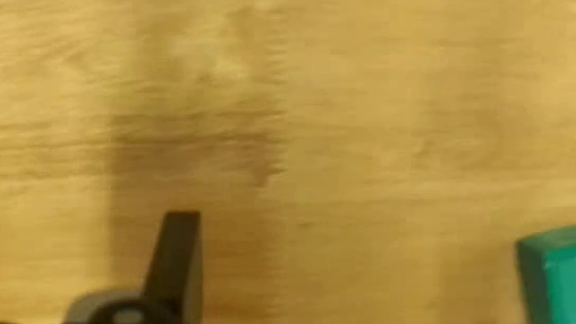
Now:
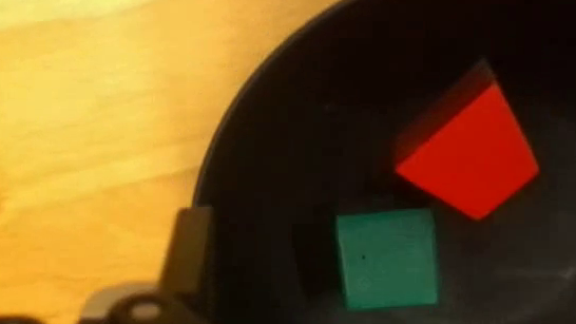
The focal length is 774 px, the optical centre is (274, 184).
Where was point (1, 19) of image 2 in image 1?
out of view
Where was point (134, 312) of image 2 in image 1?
on the gripper
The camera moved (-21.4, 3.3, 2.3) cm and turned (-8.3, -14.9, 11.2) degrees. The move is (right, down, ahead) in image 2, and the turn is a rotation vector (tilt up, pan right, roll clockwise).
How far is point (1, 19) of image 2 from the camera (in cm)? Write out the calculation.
In image 1: out of view, so can't triangulate
Depth by eye ≈ 29.0 cm
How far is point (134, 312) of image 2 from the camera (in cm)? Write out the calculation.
In image 1: it moves with the camera, so can't triangulate
Depth by eye ≈ 11.4 cm
